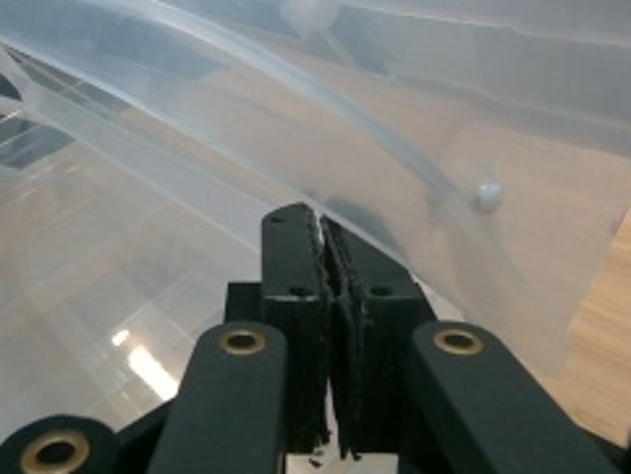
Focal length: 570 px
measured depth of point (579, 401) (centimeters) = 31
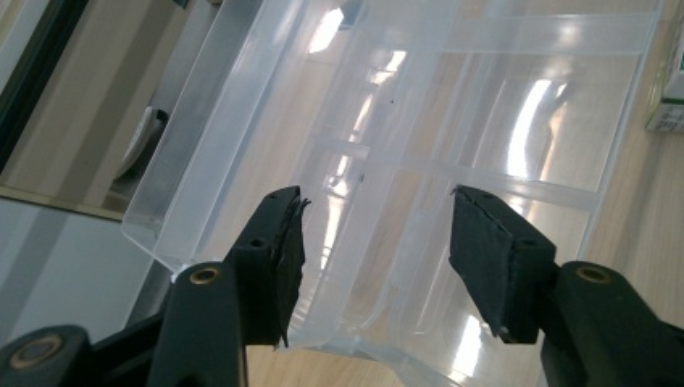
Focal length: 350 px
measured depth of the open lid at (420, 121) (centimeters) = 36
